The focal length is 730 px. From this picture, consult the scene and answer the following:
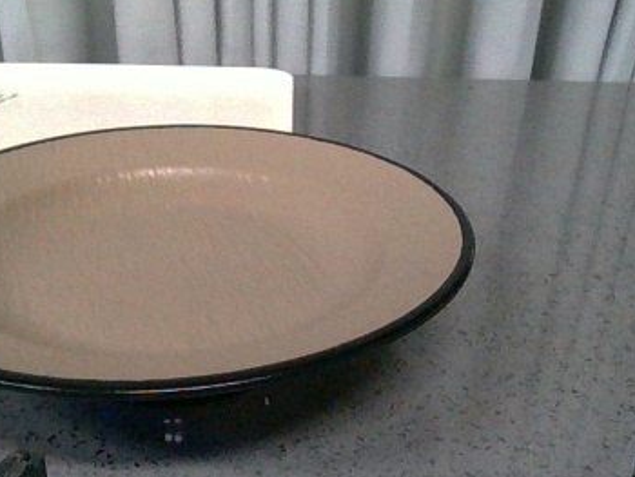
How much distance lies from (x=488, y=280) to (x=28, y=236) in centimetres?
20.9

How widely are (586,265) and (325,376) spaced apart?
169 millimetres

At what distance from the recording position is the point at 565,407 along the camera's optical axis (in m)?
0.260

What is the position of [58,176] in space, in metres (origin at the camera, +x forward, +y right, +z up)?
(0.326, -0.118, 0.028)

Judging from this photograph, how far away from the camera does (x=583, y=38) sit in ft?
2.377

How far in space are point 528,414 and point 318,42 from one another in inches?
20.56

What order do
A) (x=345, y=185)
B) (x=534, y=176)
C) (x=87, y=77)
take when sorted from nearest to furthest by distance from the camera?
(x=345, y=185) → (x=534, y=176) → (x=87, y=77)

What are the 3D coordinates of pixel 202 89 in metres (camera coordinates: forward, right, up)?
(0.648, -0.103, 0.130)

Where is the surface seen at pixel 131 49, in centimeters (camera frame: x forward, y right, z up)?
(71.3, -18.2, 18.3)

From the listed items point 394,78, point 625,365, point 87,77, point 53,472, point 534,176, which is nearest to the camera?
point 53,472

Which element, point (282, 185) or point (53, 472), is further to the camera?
point (282, 185)

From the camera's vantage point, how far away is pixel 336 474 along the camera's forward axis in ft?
0.722

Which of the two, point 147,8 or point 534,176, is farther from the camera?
point 147,8

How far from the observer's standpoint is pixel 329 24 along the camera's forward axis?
0.700 metres

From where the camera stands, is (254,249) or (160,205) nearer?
(254,249)

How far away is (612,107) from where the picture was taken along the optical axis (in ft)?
2.159

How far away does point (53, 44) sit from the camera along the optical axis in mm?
704

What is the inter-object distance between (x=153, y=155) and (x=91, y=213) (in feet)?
0.150

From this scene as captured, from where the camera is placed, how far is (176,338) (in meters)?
0.257

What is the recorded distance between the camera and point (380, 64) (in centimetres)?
73.7

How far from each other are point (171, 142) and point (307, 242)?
9.5cm

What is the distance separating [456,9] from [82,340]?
0.588 meters

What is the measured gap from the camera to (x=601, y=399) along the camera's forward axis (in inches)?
10.41
